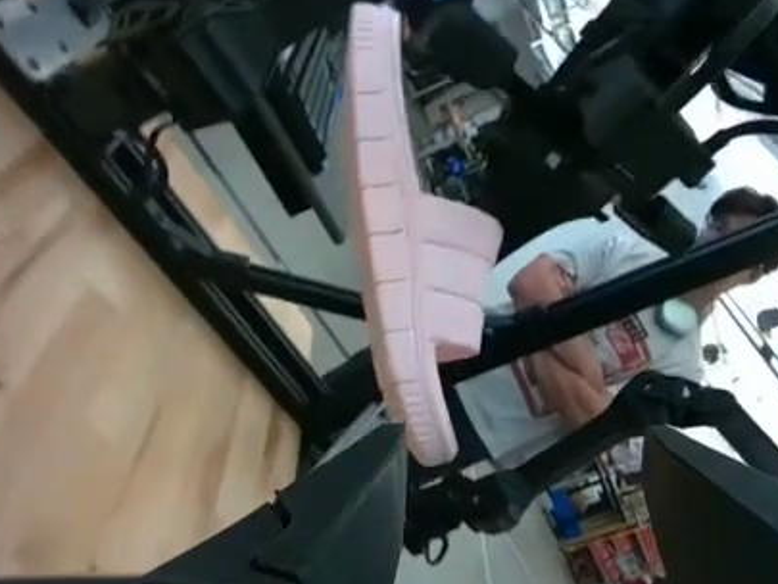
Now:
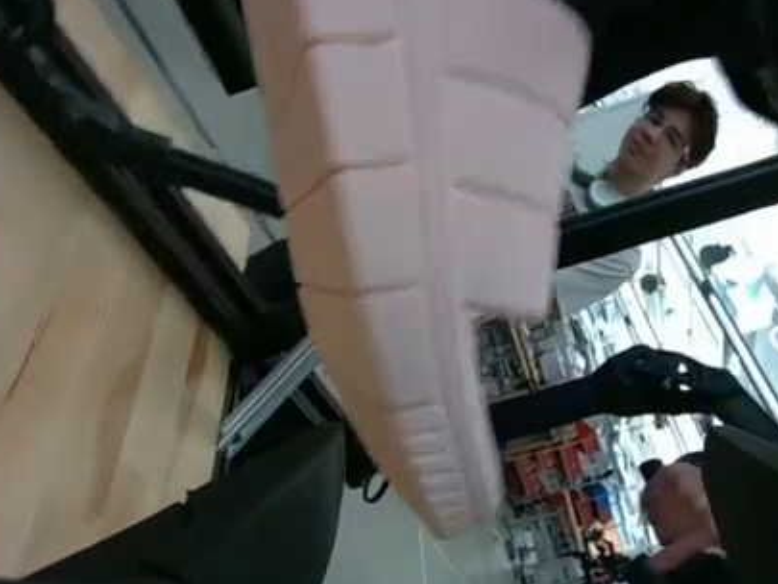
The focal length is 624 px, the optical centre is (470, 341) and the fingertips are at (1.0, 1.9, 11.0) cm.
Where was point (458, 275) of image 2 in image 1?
[428, 326]
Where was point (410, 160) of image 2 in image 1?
[408, 278]
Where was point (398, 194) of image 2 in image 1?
[402, 293]
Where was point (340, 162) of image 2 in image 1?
[379, 279]
